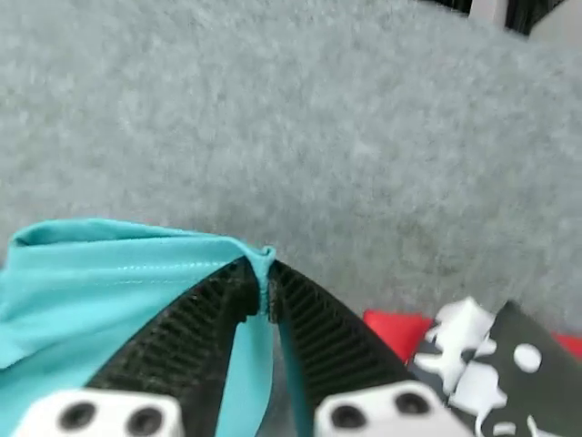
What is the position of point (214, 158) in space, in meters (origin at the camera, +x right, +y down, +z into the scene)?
(-0.042, -0.031, 0.242)

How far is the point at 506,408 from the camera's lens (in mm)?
182

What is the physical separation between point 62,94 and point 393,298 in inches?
8.81

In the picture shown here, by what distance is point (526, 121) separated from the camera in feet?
0.879

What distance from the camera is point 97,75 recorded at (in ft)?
0.796

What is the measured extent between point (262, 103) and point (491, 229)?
0.159m

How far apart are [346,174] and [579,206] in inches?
5.94

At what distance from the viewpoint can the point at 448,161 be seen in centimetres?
25.8

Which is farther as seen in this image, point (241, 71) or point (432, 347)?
point (241, 71)

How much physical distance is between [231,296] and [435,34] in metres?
0.239

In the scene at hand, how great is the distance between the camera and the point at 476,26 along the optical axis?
275 mm

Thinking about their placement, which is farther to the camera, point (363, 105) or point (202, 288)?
point (363, 105)

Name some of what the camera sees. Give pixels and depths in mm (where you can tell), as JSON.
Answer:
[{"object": "table", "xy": [318, 137], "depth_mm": 251}, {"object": "teal shirt", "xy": [109, 274]}]

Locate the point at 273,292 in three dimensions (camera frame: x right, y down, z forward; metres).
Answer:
(-0.004, 0.024, 0.122)

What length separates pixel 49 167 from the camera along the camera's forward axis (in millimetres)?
231

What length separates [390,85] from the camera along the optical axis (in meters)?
0.263

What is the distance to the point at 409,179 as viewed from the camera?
25.3 cm

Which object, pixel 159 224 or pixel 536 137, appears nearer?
pixel 159 224
